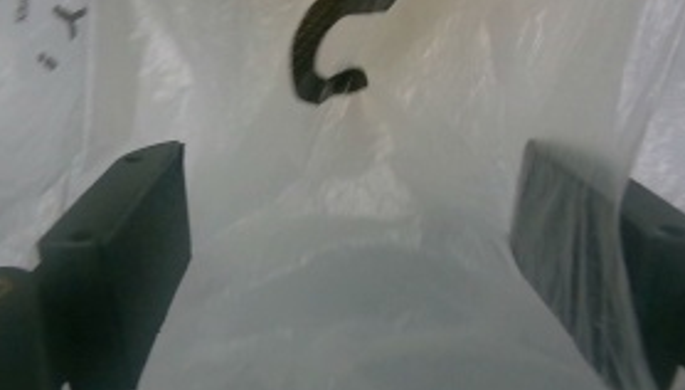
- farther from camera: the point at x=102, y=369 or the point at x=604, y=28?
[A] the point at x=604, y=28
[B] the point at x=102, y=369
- [A]
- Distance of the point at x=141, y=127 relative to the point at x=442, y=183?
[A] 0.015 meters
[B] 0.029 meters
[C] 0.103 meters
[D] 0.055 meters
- [C]
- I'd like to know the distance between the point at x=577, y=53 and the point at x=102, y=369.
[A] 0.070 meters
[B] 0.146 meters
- [B]
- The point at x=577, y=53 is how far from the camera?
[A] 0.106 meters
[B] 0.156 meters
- [B]
